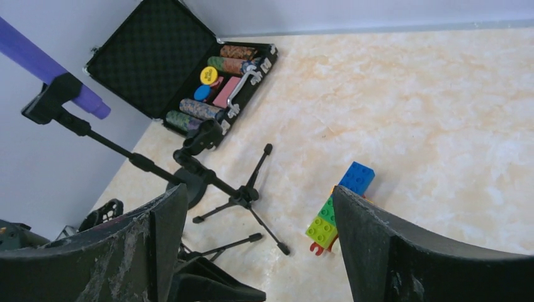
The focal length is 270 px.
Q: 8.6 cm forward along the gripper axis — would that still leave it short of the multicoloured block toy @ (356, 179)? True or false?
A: true
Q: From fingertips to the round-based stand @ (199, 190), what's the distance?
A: ~44.3 cm
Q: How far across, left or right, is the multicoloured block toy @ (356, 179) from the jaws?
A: right 13.0 cm
